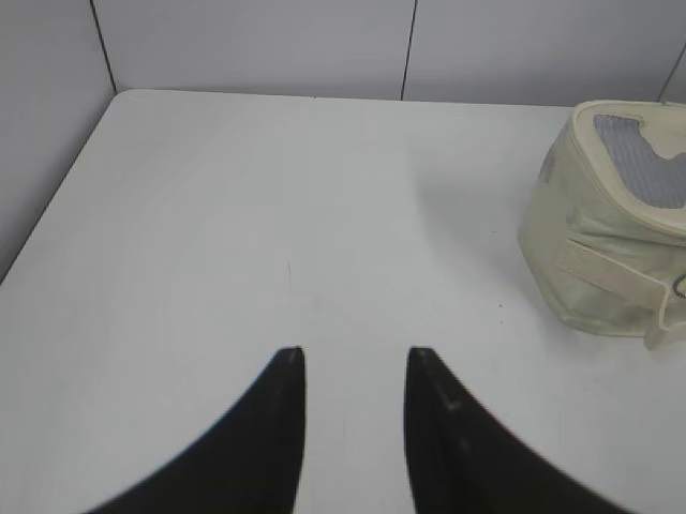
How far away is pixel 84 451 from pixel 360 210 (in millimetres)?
324

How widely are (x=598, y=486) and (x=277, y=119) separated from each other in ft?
1.691

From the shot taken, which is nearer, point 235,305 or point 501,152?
point 235,305

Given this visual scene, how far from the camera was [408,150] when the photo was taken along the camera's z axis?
2.081 feet

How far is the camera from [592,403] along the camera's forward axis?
15.90 inches

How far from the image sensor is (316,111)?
68.8cm

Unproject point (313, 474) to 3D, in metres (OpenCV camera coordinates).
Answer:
(-0.020, 0.157, 0.355)

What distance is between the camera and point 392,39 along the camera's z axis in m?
0.697

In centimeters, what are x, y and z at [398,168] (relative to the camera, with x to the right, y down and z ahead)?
(6.4, -8.2, 60.7)

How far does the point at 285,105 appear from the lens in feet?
2.283

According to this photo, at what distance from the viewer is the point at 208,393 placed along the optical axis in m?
0.394

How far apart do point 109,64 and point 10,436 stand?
50.5 cm

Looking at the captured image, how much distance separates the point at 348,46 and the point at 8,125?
408 mm

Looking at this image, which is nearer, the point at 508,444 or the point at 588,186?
the point at 508,444

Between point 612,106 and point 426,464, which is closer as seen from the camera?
point 426,464

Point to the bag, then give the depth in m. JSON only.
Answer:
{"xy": [600, 257], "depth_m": 0.393}

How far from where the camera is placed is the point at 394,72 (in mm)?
730

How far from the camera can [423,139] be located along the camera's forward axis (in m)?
0.653
